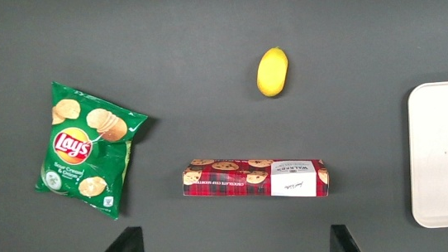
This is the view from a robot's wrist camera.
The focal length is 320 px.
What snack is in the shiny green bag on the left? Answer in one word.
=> Chips
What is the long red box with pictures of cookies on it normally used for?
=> It is used to package and store cookies.
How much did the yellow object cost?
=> Can't tell from the photo.
How far away along the pointing direction is the yellow lemon near column 272, row 72 from the gripper fingertips?
=> Roughly 38.8 cm.
In the gripper's own coordinates, how far up or down is the yellow lemon near column 272, row 72 from its approach axis?
=> 7.4 cm up.
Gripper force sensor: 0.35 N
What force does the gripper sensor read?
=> The gripper force sensor reads 0.35 N.
I want to know how far the red cookie box near column 255, row 178 is from the camera.
=> Roughly 50.8 cm.
